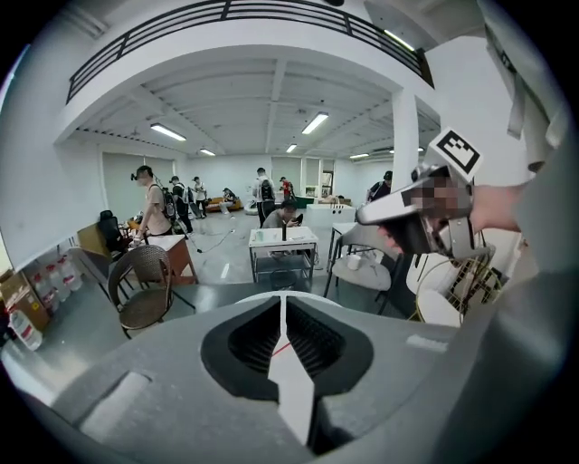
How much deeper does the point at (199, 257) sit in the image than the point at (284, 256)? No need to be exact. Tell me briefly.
Looks like 0.6 m.
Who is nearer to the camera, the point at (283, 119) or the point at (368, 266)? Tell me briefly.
That's the point at (368, 266).
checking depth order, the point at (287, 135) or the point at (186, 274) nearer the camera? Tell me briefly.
Closer: the point at (186, 274)
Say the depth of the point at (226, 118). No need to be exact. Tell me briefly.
Roughly 2.5 m from the viewpoint.
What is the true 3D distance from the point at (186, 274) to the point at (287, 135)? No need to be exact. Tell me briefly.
My estimate is 4.5 m.
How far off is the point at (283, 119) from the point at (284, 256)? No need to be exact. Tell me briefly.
Estimated: 3.2 m.
